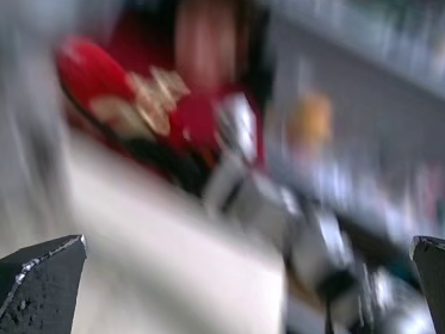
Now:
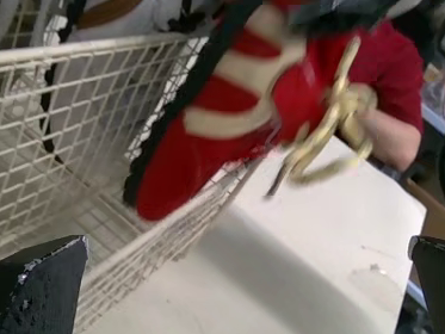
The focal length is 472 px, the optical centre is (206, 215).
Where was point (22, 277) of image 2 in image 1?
on the gripper
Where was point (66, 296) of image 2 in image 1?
on the gripper
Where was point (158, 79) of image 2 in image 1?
hidden
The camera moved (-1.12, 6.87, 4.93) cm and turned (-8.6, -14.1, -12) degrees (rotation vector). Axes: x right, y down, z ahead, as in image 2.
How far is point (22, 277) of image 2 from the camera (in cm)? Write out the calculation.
In image 1: it moves with the camera, so can't triangulate
Depth by eye: about 7.1 cm
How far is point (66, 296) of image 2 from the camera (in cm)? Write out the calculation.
In image 1: it moves with the camera, so can't triangulate
Depth by eye: about 8.8 cm
